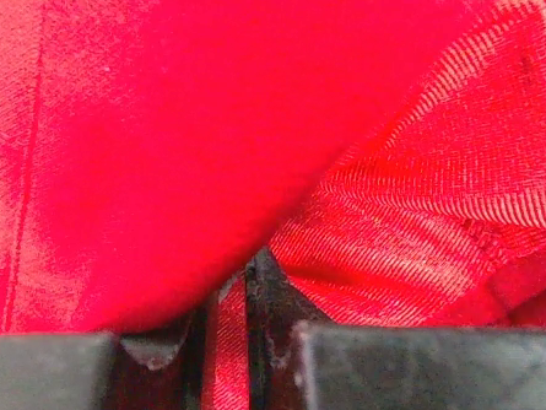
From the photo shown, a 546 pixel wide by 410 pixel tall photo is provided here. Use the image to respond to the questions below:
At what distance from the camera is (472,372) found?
1.54 inches

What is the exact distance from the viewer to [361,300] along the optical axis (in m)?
0.149

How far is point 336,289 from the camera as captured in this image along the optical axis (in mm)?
151

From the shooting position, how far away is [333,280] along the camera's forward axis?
152mm

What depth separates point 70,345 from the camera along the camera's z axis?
0.132 feet

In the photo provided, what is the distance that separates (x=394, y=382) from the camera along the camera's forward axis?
1.51 inches

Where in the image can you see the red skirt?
(123, 80)

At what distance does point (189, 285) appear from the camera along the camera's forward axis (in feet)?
0.291

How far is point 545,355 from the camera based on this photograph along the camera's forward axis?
0.040 m
